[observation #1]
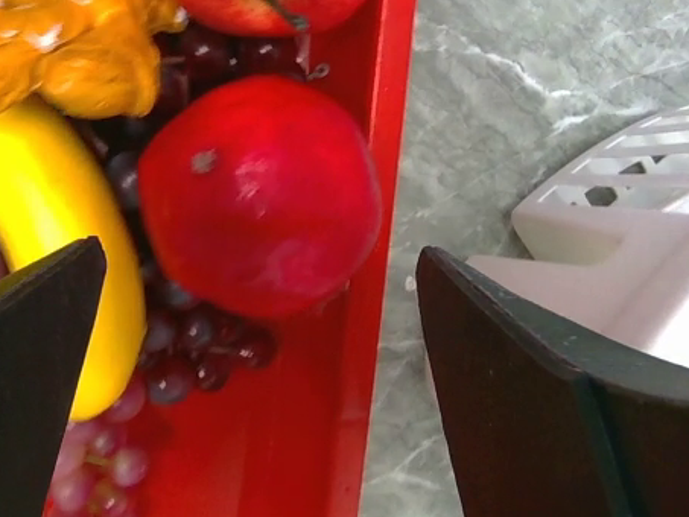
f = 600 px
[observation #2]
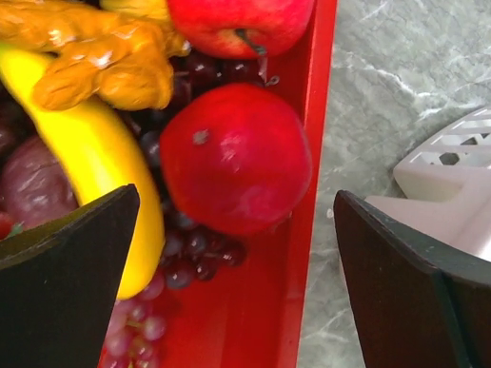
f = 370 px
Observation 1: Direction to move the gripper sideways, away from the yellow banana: right.
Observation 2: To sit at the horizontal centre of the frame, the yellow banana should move right.
